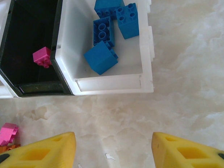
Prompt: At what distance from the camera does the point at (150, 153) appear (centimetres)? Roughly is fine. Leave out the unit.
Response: 19

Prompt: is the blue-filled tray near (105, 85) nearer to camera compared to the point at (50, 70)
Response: yes

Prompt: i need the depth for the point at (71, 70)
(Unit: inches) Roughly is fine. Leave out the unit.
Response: 8

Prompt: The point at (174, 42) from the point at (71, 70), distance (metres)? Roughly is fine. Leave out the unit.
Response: 0.16

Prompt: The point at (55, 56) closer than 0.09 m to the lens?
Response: no

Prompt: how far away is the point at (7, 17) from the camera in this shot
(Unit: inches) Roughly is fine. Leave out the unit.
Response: 10

